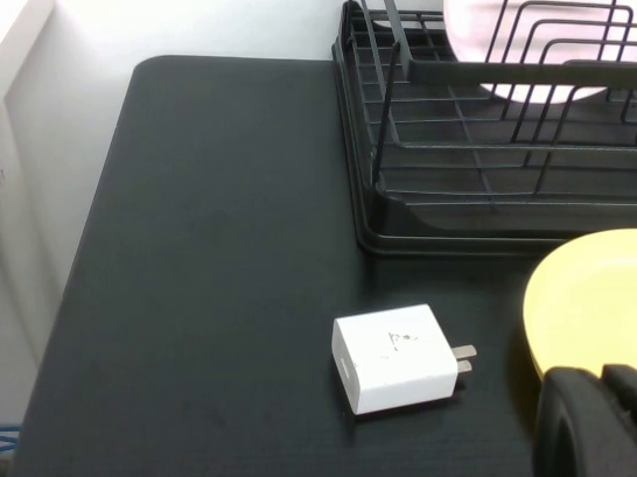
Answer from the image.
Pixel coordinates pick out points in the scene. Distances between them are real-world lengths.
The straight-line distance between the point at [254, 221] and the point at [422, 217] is 0.119 m.
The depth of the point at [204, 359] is 0.401 m.
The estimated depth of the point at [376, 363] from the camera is 0.368 m.
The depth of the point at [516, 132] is 0.571 m.
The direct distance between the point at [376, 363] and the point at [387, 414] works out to 0.031 m.
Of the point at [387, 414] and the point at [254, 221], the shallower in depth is the point at [387, 414].
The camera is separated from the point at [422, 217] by 0.480 m.
